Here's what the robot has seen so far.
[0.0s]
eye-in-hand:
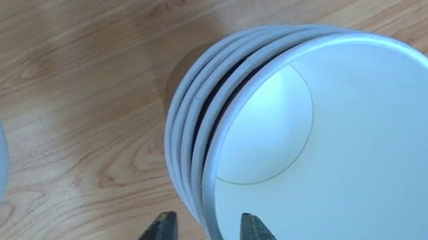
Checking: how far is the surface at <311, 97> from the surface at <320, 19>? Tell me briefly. It comes to 3.2 inches.
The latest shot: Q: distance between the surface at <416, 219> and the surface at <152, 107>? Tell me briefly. It's about 6.1 inches.
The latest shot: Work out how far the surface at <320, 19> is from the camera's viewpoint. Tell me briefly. 11.5 inches.
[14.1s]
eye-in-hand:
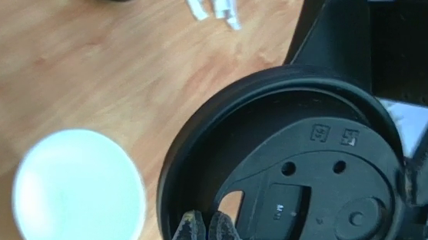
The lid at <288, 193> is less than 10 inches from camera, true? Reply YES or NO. YES
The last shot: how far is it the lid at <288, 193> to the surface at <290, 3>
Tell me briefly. About 22.0 inches apart.
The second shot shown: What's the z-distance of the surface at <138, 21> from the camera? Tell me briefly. Somewhere near 19.2 inches.
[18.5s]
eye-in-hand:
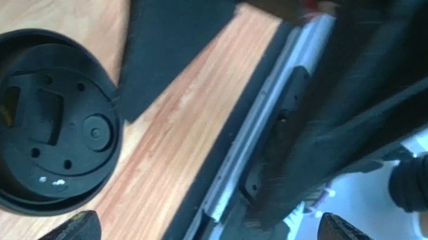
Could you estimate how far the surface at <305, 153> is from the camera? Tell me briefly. Estimated at 6.0 inches.
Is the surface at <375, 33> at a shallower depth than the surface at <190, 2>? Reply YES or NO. YES
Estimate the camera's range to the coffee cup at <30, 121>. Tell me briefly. Close to 8.7 inches.
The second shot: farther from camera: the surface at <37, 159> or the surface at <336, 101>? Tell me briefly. The surface at <37, 159>, by depth.
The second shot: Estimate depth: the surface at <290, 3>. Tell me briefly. About 26.6 inches.
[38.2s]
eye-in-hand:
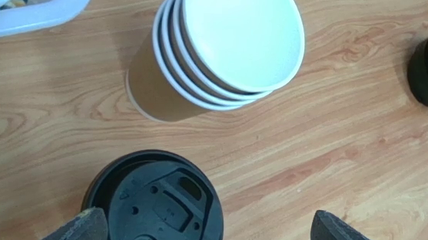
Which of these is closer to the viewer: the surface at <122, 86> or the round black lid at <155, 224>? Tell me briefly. That would be the round black lid at <155, 224>.
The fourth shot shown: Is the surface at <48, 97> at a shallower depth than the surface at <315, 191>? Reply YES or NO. YES
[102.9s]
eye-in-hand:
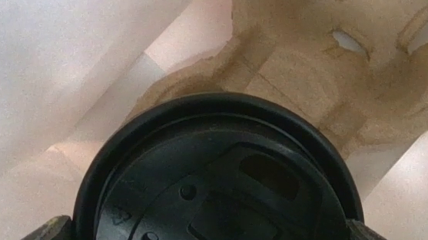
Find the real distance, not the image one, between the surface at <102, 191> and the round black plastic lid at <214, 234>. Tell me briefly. Approximately 1.3 inches.
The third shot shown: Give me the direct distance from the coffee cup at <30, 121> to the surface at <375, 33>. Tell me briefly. About 6.0 inches.
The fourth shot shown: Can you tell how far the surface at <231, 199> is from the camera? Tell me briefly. Approximately 16.9 inches.
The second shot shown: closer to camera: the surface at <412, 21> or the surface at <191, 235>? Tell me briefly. the surface at <191, 235>
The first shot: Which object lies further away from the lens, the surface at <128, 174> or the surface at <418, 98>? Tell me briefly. The surface at <128, 174>.
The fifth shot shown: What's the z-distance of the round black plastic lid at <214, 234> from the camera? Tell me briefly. Maybe 5.3 inches.
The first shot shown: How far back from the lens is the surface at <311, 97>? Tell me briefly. Close to 8.9 inches.
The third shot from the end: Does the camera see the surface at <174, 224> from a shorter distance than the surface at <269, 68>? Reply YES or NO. YES
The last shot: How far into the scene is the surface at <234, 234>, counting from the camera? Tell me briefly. I'd say 5.4 inches.
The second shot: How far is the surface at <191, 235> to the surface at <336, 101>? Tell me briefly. My estimate is 2.5 inches.
